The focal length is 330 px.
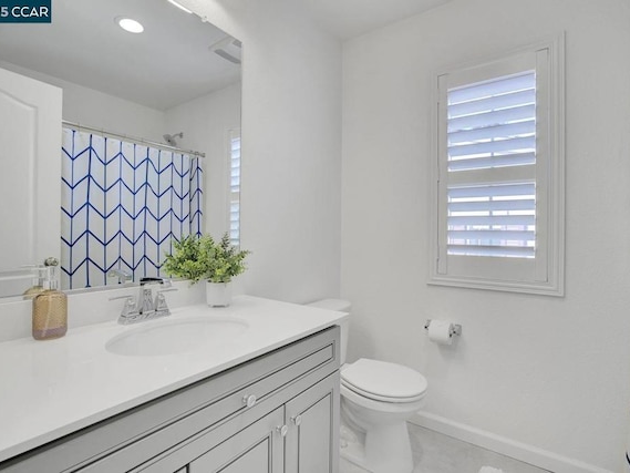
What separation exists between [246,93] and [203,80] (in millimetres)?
242

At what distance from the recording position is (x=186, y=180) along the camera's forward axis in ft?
4.91

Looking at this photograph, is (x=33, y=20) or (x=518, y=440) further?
(x=518, y=440)

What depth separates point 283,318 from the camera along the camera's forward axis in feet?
4.18

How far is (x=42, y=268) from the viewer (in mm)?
1011

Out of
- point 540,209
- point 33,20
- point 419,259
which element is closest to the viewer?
point 33,20

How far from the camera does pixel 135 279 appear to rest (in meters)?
1.30

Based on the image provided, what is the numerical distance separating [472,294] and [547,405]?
654 mm

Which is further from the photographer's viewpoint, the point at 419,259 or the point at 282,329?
the point at 419,259

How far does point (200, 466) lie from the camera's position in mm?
812

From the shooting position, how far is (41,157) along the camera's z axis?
1036mm

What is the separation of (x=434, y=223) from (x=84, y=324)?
1.82m

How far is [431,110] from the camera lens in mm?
2045

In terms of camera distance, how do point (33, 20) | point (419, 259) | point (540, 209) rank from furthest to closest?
point (419, 259) > point (540, 209) > point (33, 20)

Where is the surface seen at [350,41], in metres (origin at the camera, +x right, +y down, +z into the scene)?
(0.26, -1.43, 2.41)

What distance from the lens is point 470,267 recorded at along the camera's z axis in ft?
6.29

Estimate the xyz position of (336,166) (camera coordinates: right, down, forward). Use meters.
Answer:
(0.15, -0.51, 2.40)

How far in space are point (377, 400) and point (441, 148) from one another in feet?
4.79

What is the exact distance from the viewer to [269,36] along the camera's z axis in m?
1.84

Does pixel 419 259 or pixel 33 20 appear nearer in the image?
pixel 33 20

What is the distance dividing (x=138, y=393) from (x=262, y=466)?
0.51 meters

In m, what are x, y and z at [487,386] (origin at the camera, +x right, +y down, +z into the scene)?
(0.99, 0.85, 1.88)

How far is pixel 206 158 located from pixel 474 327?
1.74 meters
